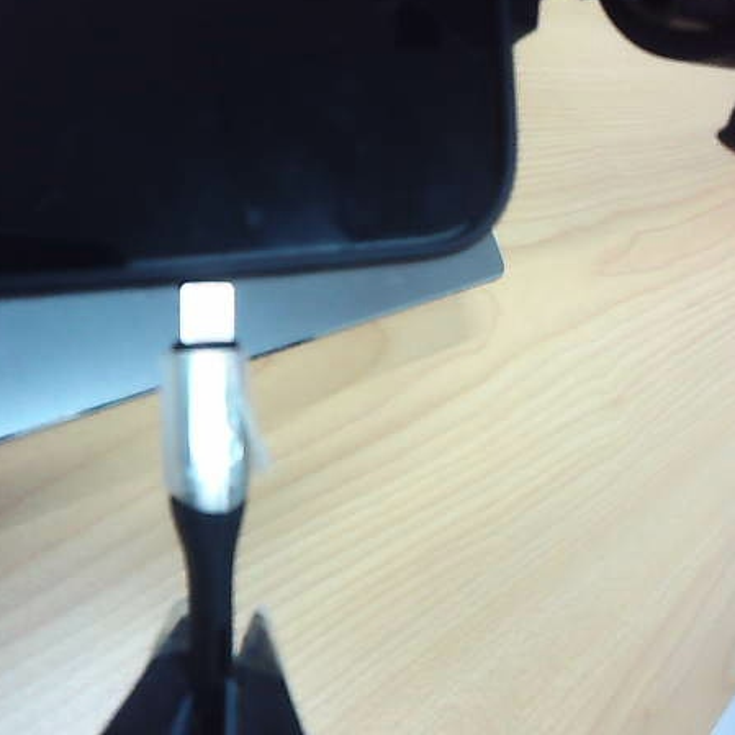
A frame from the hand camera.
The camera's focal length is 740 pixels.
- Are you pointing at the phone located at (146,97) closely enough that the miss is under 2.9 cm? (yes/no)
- No
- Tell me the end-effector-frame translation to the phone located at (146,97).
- 0.5 cm to the left / 6.4 cm up / 1.3 cm forward
